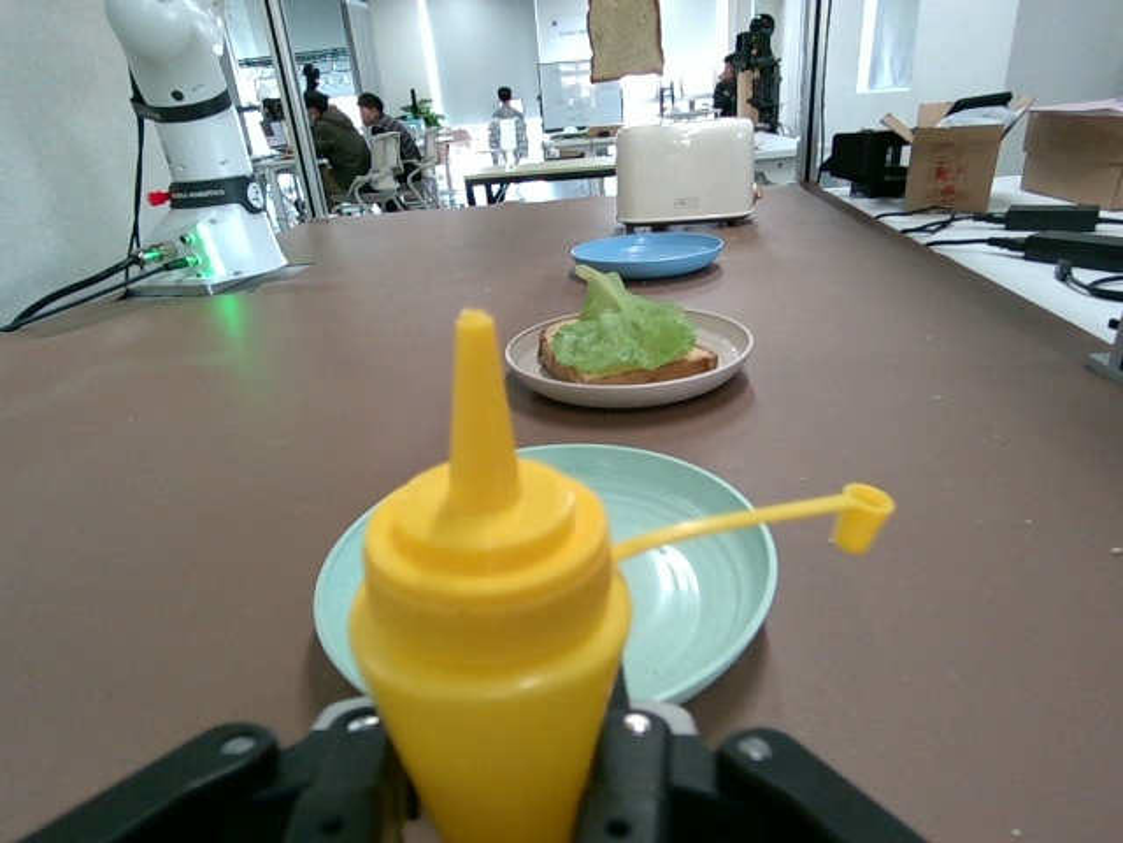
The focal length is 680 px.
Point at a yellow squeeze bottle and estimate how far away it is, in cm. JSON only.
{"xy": [493, 610], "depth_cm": 8.2}
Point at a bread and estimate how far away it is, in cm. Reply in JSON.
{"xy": [699, 359], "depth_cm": 51.5}
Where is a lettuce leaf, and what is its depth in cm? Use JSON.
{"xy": [625, 332], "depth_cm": 52.2}
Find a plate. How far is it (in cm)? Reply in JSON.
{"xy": [704, 592], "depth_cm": 28.9}
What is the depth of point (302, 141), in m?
1.640
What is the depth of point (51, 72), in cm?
105.9
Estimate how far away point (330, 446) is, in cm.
47.5
